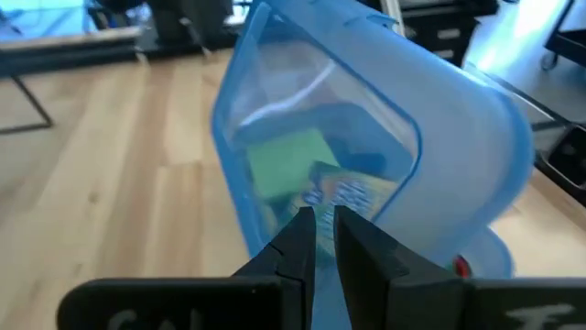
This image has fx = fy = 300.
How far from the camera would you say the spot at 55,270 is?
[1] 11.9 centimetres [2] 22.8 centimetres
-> [2]
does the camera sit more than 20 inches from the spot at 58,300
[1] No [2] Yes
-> [1]
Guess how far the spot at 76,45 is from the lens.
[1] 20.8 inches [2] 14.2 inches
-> [1]
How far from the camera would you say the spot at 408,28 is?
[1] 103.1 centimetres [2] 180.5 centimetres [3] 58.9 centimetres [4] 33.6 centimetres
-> [3]
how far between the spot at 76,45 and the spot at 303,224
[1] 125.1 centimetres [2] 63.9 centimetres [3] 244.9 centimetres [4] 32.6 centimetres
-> [2]
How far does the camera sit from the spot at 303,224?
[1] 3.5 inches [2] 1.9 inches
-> [1]
